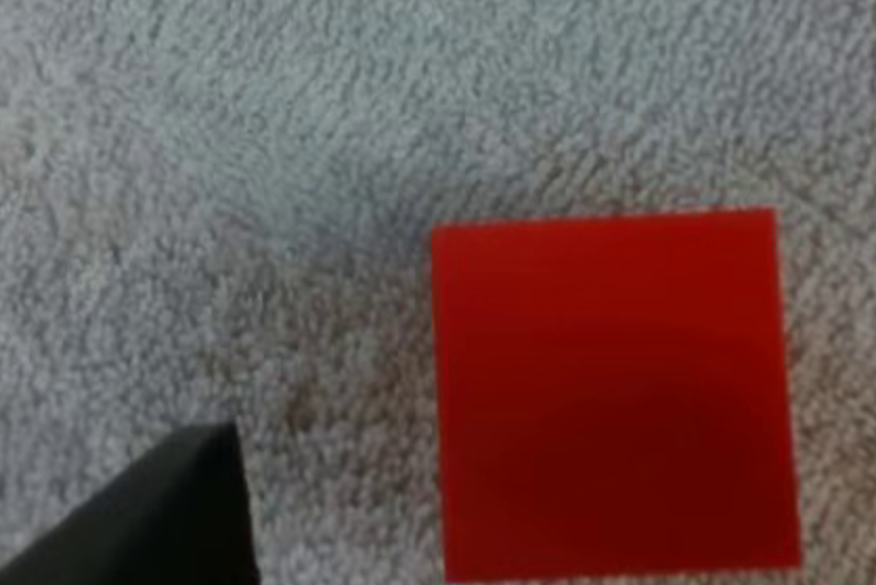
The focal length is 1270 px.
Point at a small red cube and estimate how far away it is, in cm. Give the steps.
Location: (615, 393)
Edge pixels: (604, 216), (623, 576)
Span in pixels = √((623 − 604)² + (576 − 216)²) = 361 px
Physical span ≈ 3.9 cm
Depth = focal length × physical span / span in pixels = 1270 × 3.9 / 361 = 13.7 cm
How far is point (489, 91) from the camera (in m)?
0.181
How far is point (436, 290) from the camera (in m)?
0.141
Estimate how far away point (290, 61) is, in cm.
18.2
